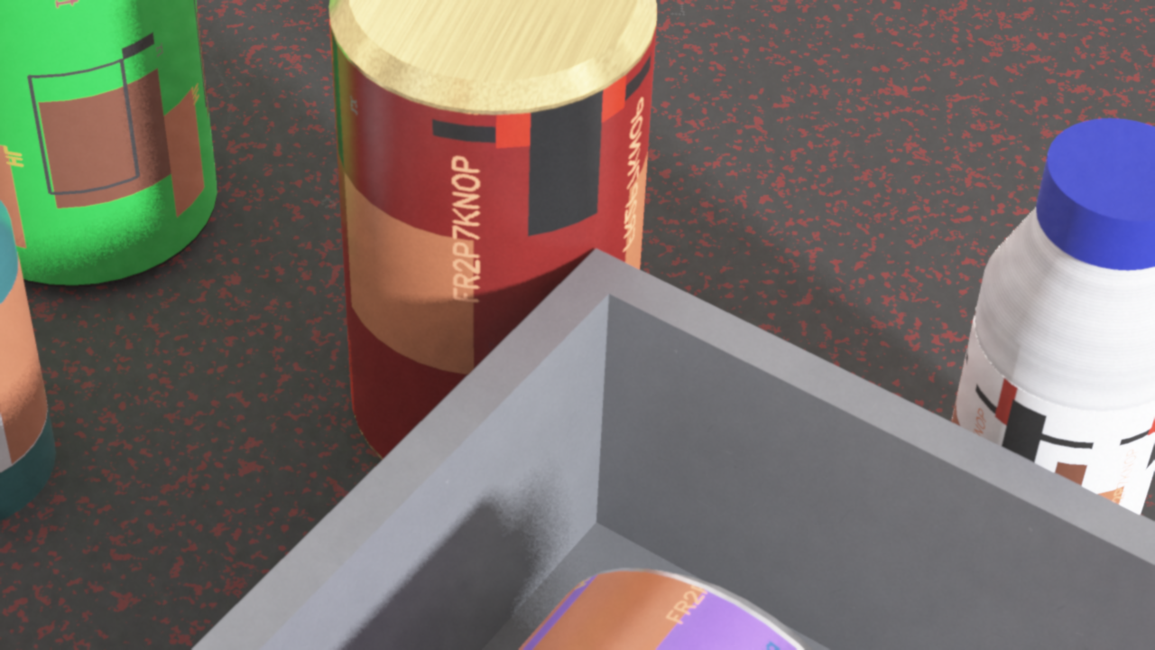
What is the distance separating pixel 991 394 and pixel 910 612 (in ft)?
0.156

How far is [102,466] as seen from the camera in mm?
526

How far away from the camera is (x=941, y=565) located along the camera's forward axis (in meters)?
0.452

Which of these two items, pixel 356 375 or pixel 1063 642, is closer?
pixel 1063 642

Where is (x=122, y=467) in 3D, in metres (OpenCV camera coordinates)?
(-0.105, 0.033, 0.526)

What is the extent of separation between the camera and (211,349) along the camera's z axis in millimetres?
553

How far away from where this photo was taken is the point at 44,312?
560mm

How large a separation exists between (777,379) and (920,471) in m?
0.033

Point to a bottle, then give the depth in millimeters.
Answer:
[1075, 319], 446 millimeters

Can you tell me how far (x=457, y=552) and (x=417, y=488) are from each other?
0.109 ft

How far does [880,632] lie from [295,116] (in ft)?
0.756

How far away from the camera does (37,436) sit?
0.511 m

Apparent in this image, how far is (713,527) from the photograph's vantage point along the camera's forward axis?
48.9cm

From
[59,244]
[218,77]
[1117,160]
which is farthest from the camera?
[218,77]

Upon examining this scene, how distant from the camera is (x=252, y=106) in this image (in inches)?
24.33

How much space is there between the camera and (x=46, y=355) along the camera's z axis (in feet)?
1.805

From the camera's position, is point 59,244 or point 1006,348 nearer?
point 1006,348

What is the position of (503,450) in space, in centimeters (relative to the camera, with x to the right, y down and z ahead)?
(-1.5, 2.5, 45.1)
